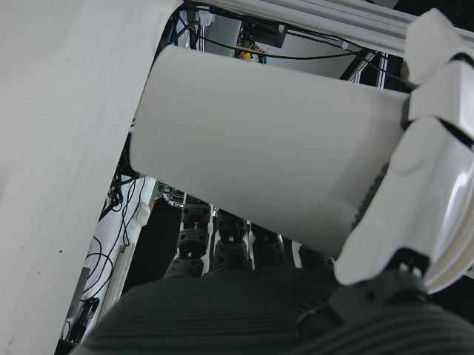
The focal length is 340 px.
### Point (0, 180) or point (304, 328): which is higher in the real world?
point (304, 328)

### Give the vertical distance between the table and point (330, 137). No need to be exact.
18 cm

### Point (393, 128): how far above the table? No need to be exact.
20 cm

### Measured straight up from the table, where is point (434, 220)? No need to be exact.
20 cm

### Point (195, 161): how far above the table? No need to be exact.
14 cm

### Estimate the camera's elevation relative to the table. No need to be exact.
16 cm

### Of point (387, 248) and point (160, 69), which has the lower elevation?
point (160, 69)

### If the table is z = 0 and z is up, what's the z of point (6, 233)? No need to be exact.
0 cm

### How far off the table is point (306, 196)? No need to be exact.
18 cm

